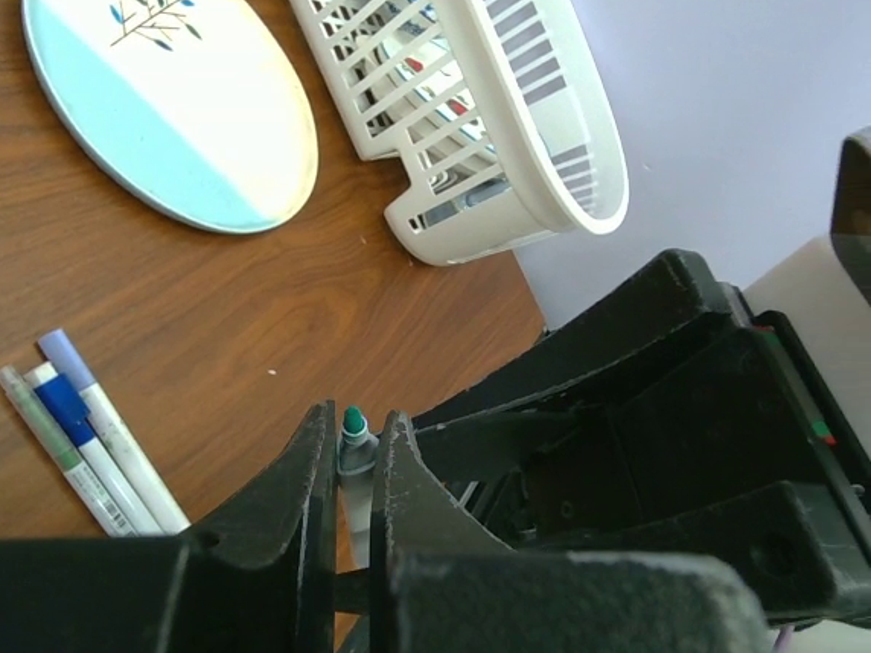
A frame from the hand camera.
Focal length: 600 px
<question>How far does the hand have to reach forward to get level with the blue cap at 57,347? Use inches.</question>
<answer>3.7 inches more.</answer>
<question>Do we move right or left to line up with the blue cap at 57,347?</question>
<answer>Left!</answer>
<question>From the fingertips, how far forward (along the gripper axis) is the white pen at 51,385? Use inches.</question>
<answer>About 2.9 inches along the axis.</answer>
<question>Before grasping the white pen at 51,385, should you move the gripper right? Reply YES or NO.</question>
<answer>NO</answer>
